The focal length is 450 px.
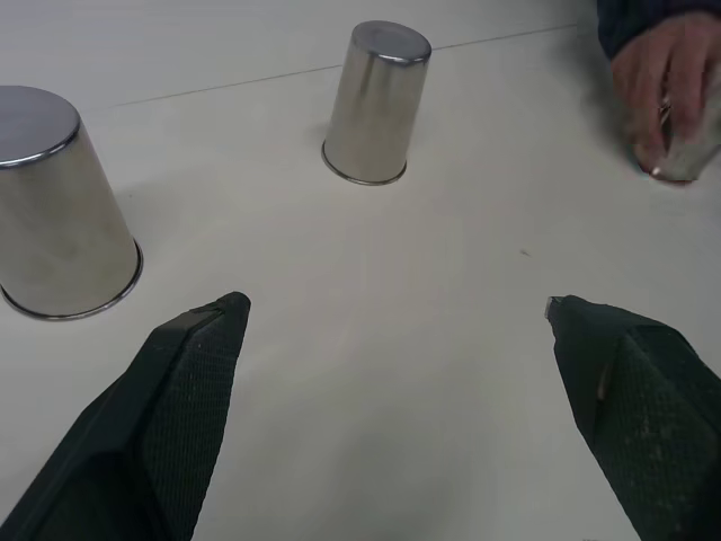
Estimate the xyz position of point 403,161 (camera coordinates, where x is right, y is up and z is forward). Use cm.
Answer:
(2.8, 7.3, 29.2)

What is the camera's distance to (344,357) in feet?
0.653

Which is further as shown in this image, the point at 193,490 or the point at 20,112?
the point at 20,112

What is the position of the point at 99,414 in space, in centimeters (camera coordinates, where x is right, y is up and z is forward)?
(-3.6, -1.9, 6.0)

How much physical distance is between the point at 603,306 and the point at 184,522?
8.5 centimetres

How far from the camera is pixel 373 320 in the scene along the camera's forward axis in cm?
21.8

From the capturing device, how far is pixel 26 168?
0.487 ft

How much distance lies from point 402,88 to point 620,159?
0.228m

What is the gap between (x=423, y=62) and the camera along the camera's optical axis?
23.9 centimetres

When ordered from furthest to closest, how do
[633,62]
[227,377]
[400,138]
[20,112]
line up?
1. [633,62]
2. [400,138]
3. [20,112]
4. [227,377]

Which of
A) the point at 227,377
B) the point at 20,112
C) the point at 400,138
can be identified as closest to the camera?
the point at 227,377

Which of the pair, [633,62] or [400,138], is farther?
[633,62]

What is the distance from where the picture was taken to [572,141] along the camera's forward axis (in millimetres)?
368

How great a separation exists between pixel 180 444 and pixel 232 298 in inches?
1.51

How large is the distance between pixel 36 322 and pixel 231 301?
14.8 centimetres

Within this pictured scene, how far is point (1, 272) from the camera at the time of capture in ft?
0.583

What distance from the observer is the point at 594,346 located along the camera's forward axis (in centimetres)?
8.0

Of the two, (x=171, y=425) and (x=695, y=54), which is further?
(x=695, y=54)

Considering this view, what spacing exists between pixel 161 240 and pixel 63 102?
0.081 meters

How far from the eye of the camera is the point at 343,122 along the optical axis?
0.268 meters

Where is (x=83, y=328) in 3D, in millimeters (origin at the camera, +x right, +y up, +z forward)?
(-122, -25, 194)

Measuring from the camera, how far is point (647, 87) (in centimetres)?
33.7

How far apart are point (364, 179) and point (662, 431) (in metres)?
0.241
